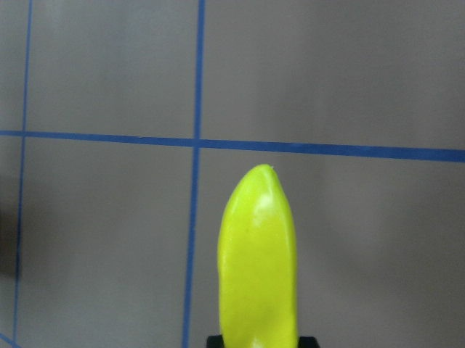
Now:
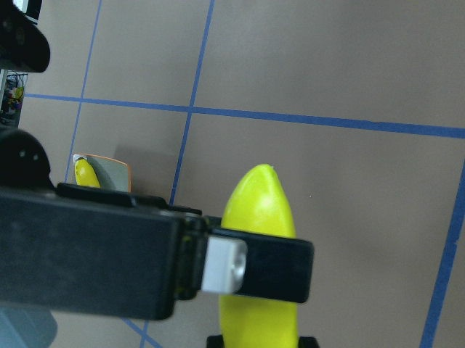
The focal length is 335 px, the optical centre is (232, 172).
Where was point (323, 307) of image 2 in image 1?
[124, 292]
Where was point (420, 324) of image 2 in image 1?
[179, 294]
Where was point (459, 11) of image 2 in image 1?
[181, 44]
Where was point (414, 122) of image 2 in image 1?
[163, 135]
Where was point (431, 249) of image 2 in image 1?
[179, 234]
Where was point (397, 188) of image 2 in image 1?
[158, 190]
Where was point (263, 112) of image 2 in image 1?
[73, 132]
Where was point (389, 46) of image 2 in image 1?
[144, 73]
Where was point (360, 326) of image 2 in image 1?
[146, 303]
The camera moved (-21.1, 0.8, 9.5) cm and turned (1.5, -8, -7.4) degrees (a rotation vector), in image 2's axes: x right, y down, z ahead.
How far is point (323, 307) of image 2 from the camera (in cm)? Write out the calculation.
Match in image 1: (124, 292)
Lens distortion: small
Without the rotation = (124, 292) rotated by (-1.5, 8, 7.4) degrees = (158, 286)
Disparity in x = 158 − 323 = -165 px
Pixels from centre = 158 − 232 = -74 px
Depth = (focal length × move right − pixels from centre × move ahead) ÷ disparity = (335 × (-21.1) − (-74) × 9.5) ÷ (-165) = (-7068.5 − (-703)) ÷ (-165) = -6365.5 ÷ (-165) = 38.6 cm
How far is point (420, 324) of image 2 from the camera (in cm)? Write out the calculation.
Match in image 1: (179, 294)
Lens distortion: small
Without the rotation = (179, 294) rotated by (-1.5, 8, 7.4) degrees = (210, 297)
Disparity in x = 210 − 420 = -210 px
Pixels from centre = 210 − 232 = -22 px
Depth = (focal length × move right − pixels from centre × move ahead) ÷ disparity = (335 × (-21.1) − (-22) × 9.5) ÷ (-210) = (-7068.5 − (-209)) ÷ (-210) = -6859.5 ÷ (-210) = 32.7 cm
